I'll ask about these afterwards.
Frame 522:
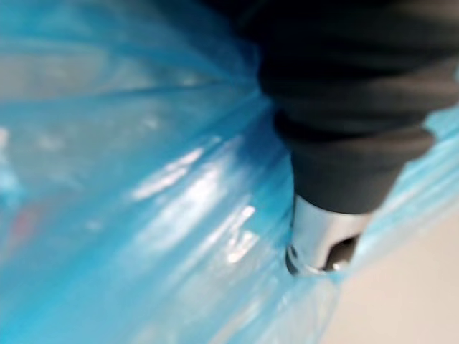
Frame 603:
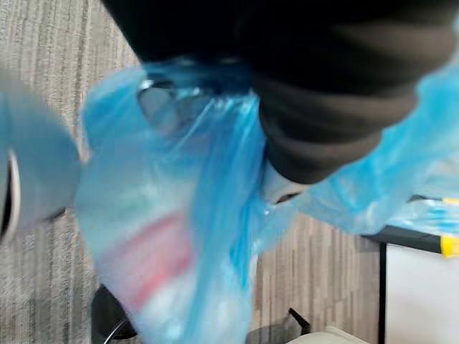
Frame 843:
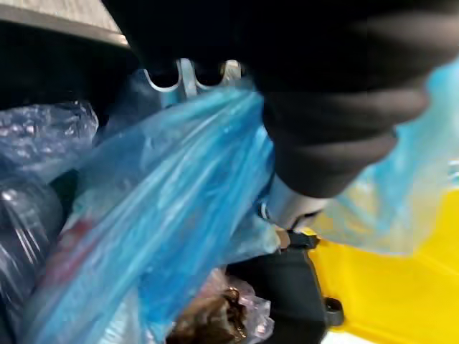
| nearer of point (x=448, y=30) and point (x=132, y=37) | Point (x=448, y=30) |
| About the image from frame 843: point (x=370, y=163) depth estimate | 6.6 cm |
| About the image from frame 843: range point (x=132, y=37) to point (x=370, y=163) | 8.7 cm |
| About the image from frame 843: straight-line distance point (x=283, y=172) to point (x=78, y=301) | 12.4 cm |
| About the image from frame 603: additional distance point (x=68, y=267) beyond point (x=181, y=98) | 41.3 cm |
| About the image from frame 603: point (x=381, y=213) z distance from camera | 10.9 cm |
